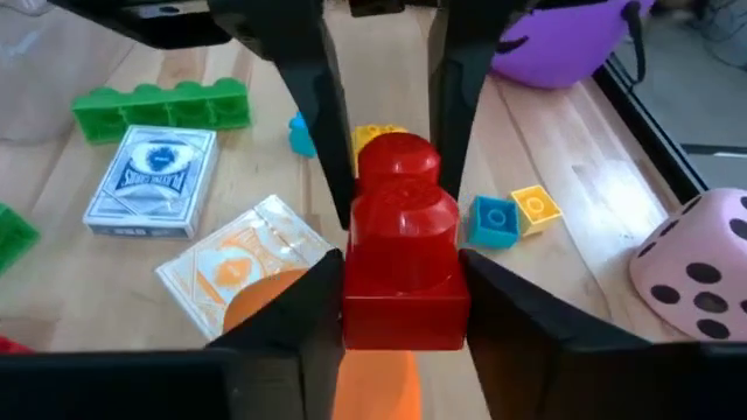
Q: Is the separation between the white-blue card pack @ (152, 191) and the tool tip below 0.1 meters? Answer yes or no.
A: no
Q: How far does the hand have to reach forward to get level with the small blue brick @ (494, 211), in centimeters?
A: 17.2 centimeters
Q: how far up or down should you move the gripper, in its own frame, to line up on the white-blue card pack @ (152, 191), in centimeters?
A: 2.6 centimeters down
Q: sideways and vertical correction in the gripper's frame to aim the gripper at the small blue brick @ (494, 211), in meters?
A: 0.082 meters right; 0.049 meters down
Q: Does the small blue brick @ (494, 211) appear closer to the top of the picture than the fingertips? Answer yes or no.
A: yes
